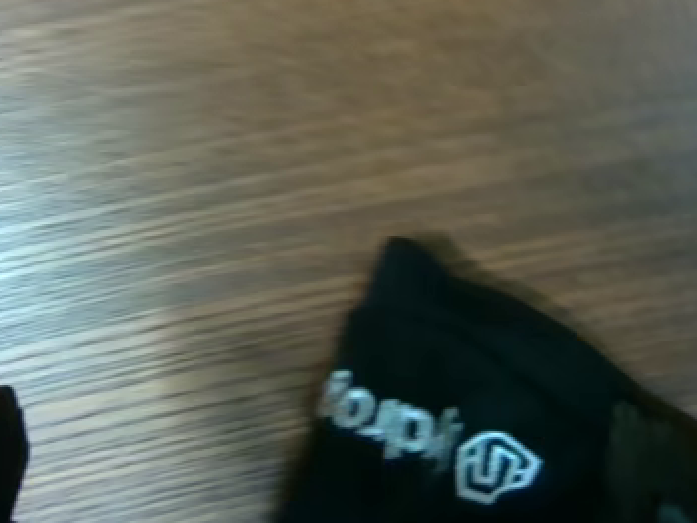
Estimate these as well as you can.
Planning a pinch grasp: is the small white logo at <496, 466> narrower than the 2.7 centimetres finger gap? Answer: yep
Camera-to-small white logo at <496, 466> range? [cm] Don't use digits. Answer: thirteen centimetres
